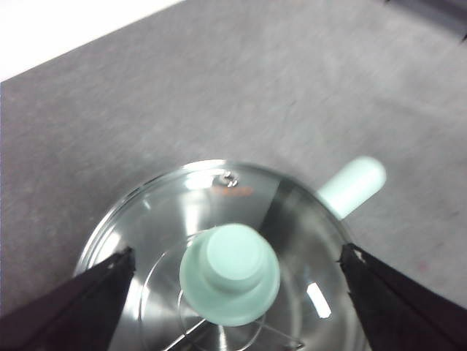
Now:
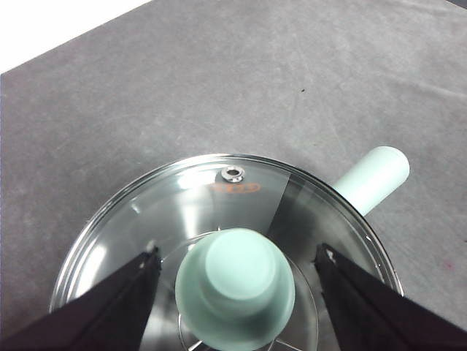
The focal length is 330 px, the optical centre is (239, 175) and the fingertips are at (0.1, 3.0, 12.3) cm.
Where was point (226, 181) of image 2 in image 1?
[223, 185]
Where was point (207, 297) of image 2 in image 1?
[207, 279]
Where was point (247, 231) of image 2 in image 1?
[242, 226]
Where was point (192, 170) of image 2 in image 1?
[193, 174]
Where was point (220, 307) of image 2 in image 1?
[219, 287]
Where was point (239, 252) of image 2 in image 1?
[234, 242]
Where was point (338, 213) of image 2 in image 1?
[323, 216]
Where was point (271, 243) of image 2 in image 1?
[261, 237]
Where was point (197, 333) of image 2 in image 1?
[199, 310]
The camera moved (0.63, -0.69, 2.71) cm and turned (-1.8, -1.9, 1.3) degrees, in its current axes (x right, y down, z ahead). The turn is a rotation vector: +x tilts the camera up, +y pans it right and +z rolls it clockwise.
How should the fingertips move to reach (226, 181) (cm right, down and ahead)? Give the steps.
Same point in image 1: (223, 185)
Lens distortion: small
With the camera's turn undone = (223, 185) rotated by (1.8, 1.9, -1.3) degrees = (234, 175)
Disparity in x = 234 − 226 = 8 px, too small to triangulate
Estimated depth ≈ 18.5 cm
Right of the camera = (x − centre x) × depth ÷ focal length = (226 − 239) × 18.5 ÷ 330 = -0.7 cm
Down from the camera = (y − centre y) × depth ÷ focal length = (181 − 175) × 18.5 ÷ 330 = 0.3 cm
From the fingertips = (right, down, depth) − fingertips = (-0.7, 0.3, 18.5) − (0.1, 3.0, 12.3) = (-0.8, -2.7, 6.2) cm
If I closed now, would that point be between the fingertips? no
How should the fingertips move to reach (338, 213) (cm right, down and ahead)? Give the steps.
Same point in image 1: (323, 216)
Lens distortion: small
With the camera's turn undone = (323, 216) rotated by (1.8, 1.9, -1.3) degrees = (335, 204)
Disparity in y = 204 − 213 = -9 px, too small to triangulate
Estimated depth ≈ 17.5 cm
Right of the camera = (x − centre x) × depth ÷ focal length = (338 − 239) × 17.5 ÷ 330 = 5.2 cm
Down from the camera = (y − centre y) × depth ÷ focal length = (213 − 175) × 17.5 ÷ 330 = 2.0 cm
From the fingertips = (right, down, depth) − fingertips = (5.2, 2.0, 17.5) − (0.1, 3.0, 12.3) = (5.1, -1.0, 5.2) cm
If I closed now, would that point be between the fingertips? no
